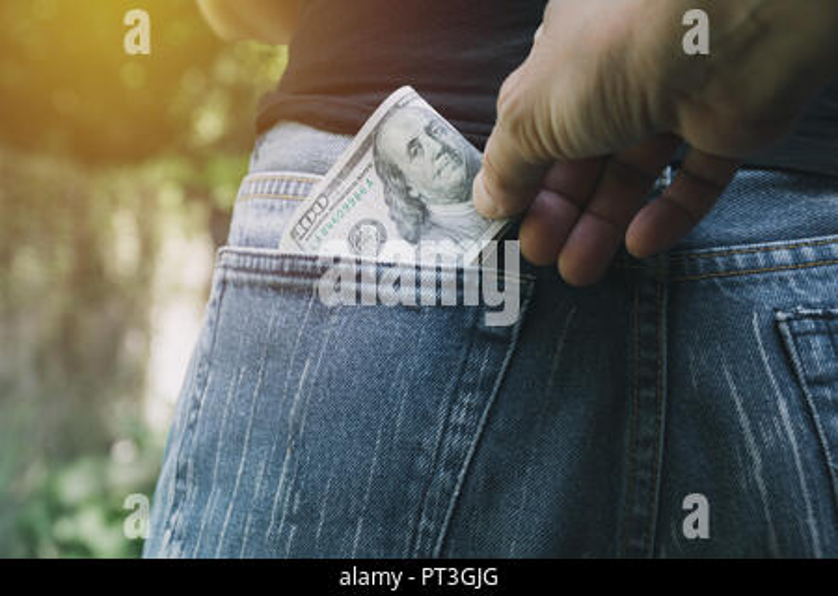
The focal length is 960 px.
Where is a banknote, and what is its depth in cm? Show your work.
Location: (397, 192)
Edges: (280, 241), (479, 159)
Size in the image = √((479 − 280)² + (241 − 159)²) = 215 px
Real size ≈ 8.4 cm
Depth = focal length × real size ÷ size in the image = 960 × 8.4 ÷ 215 = 37.5 cm
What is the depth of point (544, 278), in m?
0.348
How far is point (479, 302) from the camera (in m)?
0.337
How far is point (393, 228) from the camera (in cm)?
38.7
